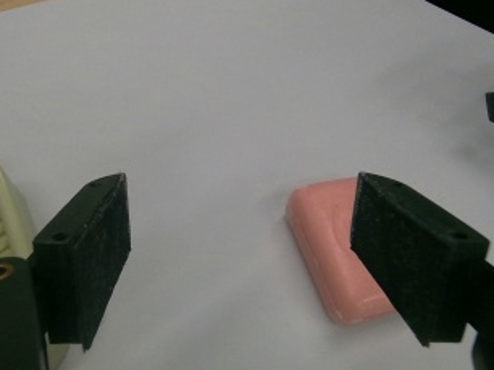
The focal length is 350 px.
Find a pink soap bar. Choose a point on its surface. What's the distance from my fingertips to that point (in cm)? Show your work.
Where the fingertips would meet: at (235, 199), depth ≈ 11.4 cm
Pink soap bar: at (320, 206), depth ≈ 19.5 cm
Ahead = object depth - fingertip depth = 19.5 - 11.4 = 8.1 cm
Right of the fingertips ≈ 5.4 cm
Down from the fingertips ≈ 0.9 cm
Straight-line distance = √(ahead² + right² + down²) = √(8.1² + 5.4² + 0.9²) = 9.8 cm
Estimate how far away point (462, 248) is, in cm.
6.6
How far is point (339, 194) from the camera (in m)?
0.200
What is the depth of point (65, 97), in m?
0.275
